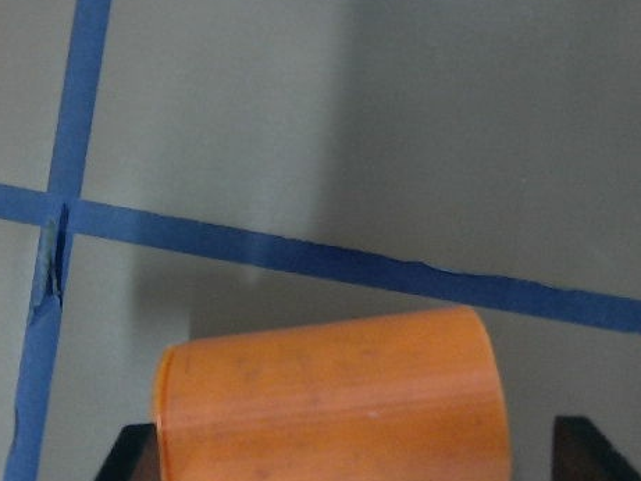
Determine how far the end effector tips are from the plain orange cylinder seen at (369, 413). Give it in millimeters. 20
